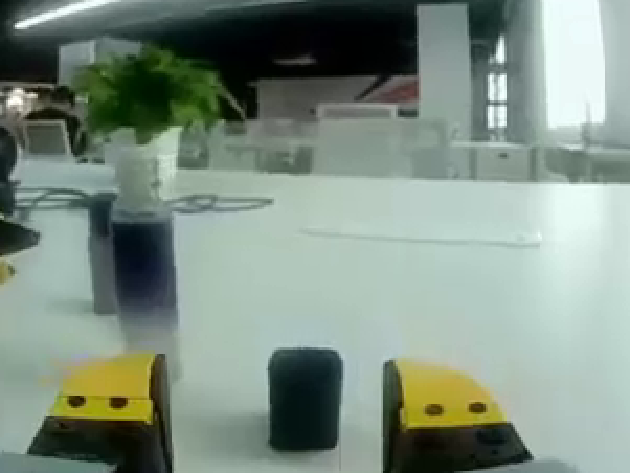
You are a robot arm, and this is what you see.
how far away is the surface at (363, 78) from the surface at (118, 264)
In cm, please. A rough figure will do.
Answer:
I get 494 cm.
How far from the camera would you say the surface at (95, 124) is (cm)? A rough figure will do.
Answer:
Depth: 82 cm.
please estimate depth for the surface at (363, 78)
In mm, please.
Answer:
Its depth is about 4760 mm.
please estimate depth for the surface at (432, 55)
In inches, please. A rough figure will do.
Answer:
The surface at (432, 55) sits about 175 in away.
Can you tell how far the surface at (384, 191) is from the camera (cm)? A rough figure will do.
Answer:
Close to 83 cm.
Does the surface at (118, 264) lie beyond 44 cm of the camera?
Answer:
No.
